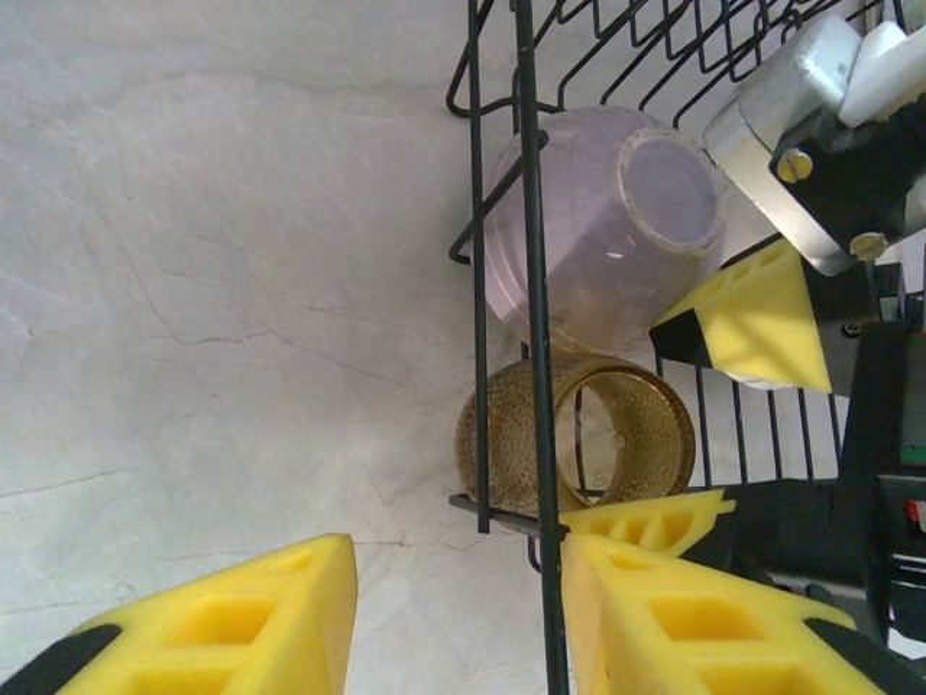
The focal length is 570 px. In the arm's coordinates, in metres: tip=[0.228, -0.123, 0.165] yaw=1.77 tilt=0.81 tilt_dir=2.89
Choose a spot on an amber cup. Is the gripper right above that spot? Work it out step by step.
Amber cup: at (579, 435)
Going straight down, the gripper lands at: (300, 527)
Offset right in the picture ≈ 0.126 m
Offset up in the picture ≈ 0.040 m
Picture right, in the arm's axes = (cos(yaw), sin(yaw)) = (cos(1.77), sin(1.77)) = (-0.198, 0.980)
Picture up, in the arm's axes = (-sin(yaw), cos(yaw)) = (-0.980, -0.198)
Move = offset right * picture right + offset up * picture up = 0.126 * (-0.198, 0.980) + 0.040 * (-0.980, -0.198) = (-0.064, 0.116) m
New position = tip + move = (0.228, -0.123) + (-0.064, 0.116) = (0.164, -0.007) m
Length of the move = sqrt((-0.064)^2 + 0.116^2) = 0.132 m
Lined up (within 0.02 m)? 0.132 >= 0.02, so no
